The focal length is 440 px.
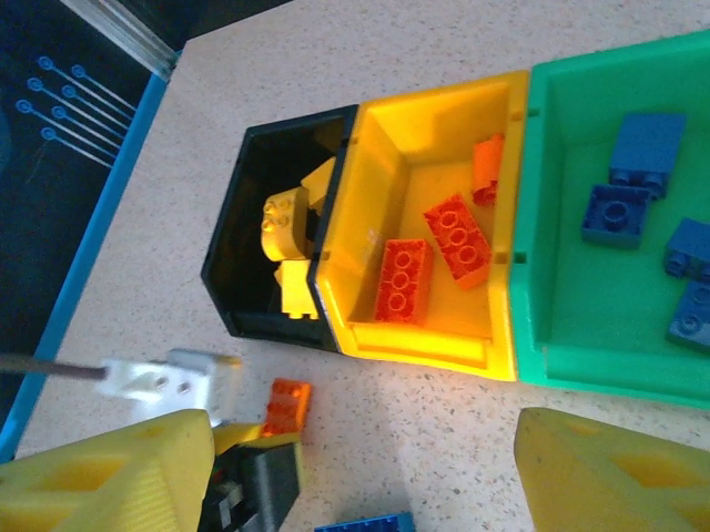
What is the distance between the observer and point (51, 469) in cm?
6.7

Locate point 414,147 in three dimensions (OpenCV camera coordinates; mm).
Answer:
(46, -97, 345)

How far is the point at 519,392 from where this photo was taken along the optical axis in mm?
272

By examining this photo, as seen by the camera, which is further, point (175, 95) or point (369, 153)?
point (175, 95)

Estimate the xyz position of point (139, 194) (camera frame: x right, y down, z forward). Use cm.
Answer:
(-31.0, -10.8, 61.5)

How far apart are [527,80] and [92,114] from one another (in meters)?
0.689

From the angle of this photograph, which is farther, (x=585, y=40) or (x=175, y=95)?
(x=175, y=95)

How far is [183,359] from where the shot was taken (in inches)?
9.52

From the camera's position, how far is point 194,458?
0.084m

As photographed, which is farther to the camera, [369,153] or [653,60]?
[369,153]

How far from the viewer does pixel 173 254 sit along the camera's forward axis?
1.699 feet

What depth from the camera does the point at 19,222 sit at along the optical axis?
2.016 feet

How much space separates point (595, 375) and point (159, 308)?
44.5 cm

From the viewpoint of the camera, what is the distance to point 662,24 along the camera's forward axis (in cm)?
30.5

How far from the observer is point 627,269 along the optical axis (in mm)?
260

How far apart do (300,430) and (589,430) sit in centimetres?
28.5

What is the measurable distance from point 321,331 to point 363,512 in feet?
0.417

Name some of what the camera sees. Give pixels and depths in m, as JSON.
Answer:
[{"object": "yellow bin", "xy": [422, 345], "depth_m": 0.273}, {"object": "green bin", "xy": [555, 245], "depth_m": 0.275}, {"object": "black bin", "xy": [227, 267], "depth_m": 0.363}]
